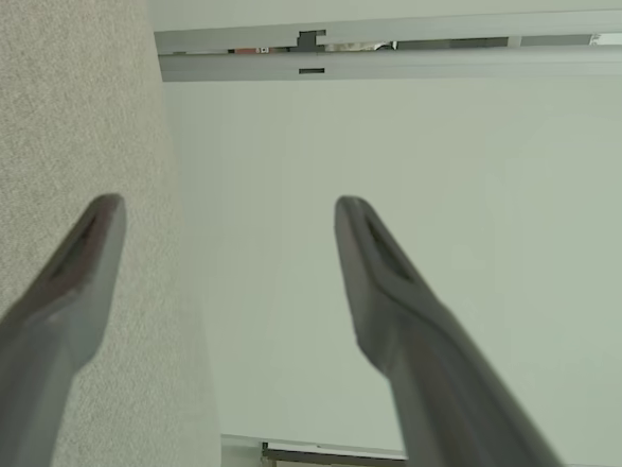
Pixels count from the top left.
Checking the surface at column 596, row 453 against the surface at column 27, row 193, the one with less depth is the surface at column 27, row 193.
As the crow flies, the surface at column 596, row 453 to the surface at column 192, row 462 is 111.7 centimetres.
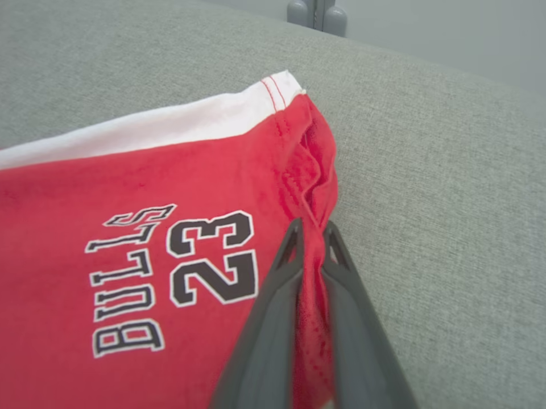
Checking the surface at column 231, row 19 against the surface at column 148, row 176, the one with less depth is the surface at column 148, row 176.
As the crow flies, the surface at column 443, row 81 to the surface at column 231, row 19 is 18.2 centimetres.
